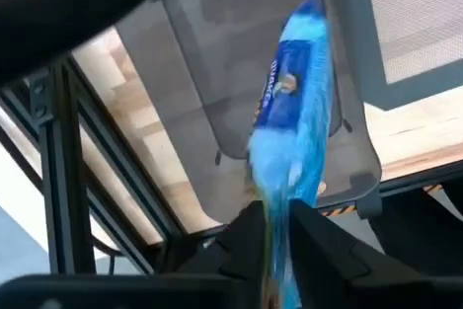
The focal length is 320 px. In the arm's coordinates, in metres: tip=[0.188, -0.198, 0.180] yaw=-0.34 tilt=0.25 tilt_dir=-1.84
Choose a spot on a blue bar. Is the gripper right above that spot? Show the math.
Blue bar: pixel (291, 87)
Going straight down, the gripper lands at: (278, 215)
Gap right in the picture ≈ 0.005 m
Gap up in the picture ≈ 0.036 m
Picture right, in the arm's axes = (cos(yaw), sin(yaw)) = (cos(-0.34), sin(-0.34)) = (0.943, -0.333)
Picture up, in the arm's axes = (-sin(yaw), cos(yaw)) = (0.333, 0.943)
Move = gap right · picture right + gap up · picture up = 0.005 · (0.943, -0.333) + 0.036 · (0.333, 0.943) = (0.017, 0.032) m
Goal = tip + move = (0.188, -0.198) + (0.017, 0.032) = (0.205, -0.166) m
Length of the move = √(0.017² + 0.032²) = 0.036 m
Lined up (within 0.02 m)? 0.036 ≥ 0.02, so no
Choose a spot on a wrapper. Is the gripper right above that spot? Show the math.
Wrapper: pixel (274, 201)
Going straight down, the gripper lands at: (278, 215)
Gap right in the picture ≈ -0.003 m
Gap up in the picture ≈ 0.014 m
Picture right, in the arm's axes = (cos(yaw), sin(yaw)) = (cos(-0.34), sin(-0.34)) = (0.943, -0.333)
Picture up, in the arm's axes = (-sin(yaw), cos(yaw)) = (0.333, 0.943)
Move = gap right · picture right + gap up · picture up = -0.003 · (0.943, -0.333) + 0.014 · (0.333, 0.943) = (0.002, 0.014) m
Goal = tip + move = (0.188, -0.198) + (0.002, 0.014) = (0.190, -0.184) m
Length of the move = √(0.002² + 0.014²) = 0.014 m
Lined up (within 0.02 m)? 0.014 < 0.02, so yes
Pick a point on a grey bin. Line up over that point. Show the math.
Grey bin: pixel (226, 98)
Going straight down, the gripper lands at: (278, 215)
Gap right in the picture ≈ -0.028 m
Gap up in the picture ≈ -0.041 m, ignoring height (the point only appears above the landing spot because of the viewpoint)
Picture right, in the arm's axes = (cos(yaw), sin(yaw)) = (cos(-0.34), sin(-0.34)) = (0.943, -0.333)
Picture up, in the arm's axes = (-sin(yaw), cos(yaw)) = (0.333, 0.943)
Move = gap right · picture right + gap up · picture up = -0.028 · (0.943, -0.333) + (-0.041) · (0.333, 0.943) = (-0.040, -0.029) m
Goal = tip + move = (0.188, -0.198) + (-0.040, -0.029) = (0.148, -0.227) m
Length of the move = √((-0.040)² + (-0.029)²) = 0.049 m
Already lined up (within 0.02 m)? 0.049 ≥ 0.02, so no
